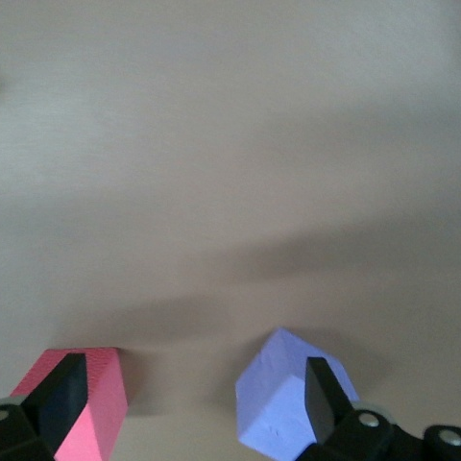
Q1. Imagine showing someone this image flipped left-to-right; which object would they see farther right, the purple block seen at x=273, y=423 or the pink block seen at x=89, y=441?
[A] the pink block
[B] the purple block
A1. A

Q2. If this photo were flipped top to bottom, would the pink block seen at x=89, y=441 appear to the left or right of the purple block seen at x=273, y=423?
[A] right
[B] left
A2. B

